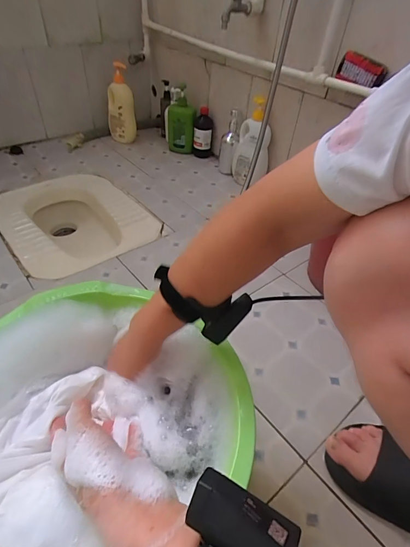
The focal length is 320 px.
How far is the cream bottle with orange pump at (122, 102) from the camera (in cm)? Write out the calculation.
Edge pixels: (115, 61), (124, 143)
Real size ≈ 31.7 cm
Apparent size = √((124 − 115)² + (143 − 61)²) = 82 px
Depth = focal length × real size / apparent size = 320 × 31.7 / 82 = 123.7 cm
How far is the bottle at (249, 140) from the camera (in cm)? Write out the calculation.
Edge pixels: (260, 95), (250, 184)
Real size ≈ 29.1 cm
Apparent size = √((260 − 250)² + (184 − 95)²) = 90 px
Depth = focal length × real size / apparent size = 320 × 29.1 / 90 = 103.5 cm
